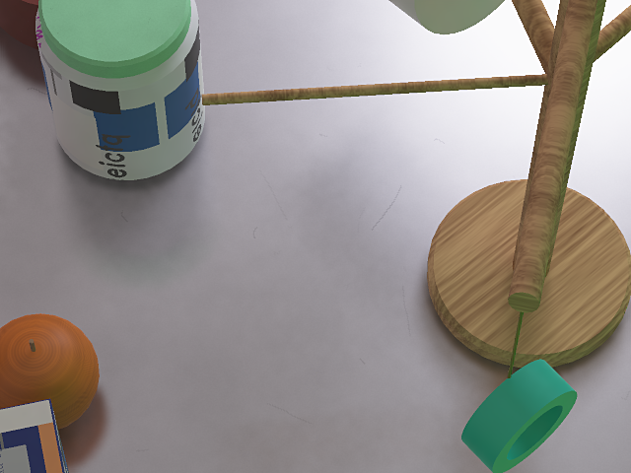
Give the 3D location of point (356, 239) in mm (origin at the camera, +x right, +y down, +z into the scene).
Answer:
(23, 2, 1225)

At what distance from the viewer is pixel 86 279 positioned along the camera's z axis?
3.980ft

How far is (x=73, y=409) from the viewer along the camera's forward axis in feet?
3.736

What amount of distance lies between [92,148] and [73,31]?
0.087 metres

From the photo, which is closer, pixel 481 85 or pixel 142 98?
pixel 481 85

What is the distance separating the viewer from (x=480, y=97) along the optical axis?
1.269m

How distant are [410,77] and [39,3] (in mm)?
234

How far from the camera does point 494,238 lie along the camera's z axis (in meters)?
1.210

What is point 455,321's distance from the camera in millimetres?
1187

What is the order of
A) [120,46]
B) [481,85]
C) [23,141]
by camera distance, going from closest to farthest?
[481,85] → [120,46] → [23,141]

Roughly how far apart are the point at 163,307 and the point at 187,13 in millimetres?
164

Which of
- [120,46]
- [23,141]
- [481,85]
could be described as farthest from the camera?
[23,141]

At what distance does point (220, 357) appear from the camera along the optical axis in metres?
1.191

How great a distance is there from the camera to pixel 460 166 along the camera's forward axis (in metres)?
1.248

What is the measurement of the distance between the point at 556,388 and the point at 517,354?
0.263 m

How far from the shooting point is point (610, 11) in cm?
129.8

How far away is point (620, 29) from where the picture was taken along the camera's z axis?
3.378 feet

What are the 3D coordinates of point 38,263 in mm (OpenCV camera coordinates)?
(-152, 15, 1218)

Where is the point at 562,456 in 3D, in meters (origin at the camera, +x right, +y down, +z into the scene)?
(0.130, 0.116, 1.165)

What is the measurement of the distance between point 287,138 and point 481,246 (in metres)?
0.132

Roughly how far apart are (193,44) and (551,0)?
0.245m

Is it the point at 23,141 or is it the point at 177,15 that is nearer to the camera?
the point at 177,15

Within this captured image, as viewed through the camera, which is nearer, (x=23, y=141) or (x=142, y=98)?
(x=142, y=98)
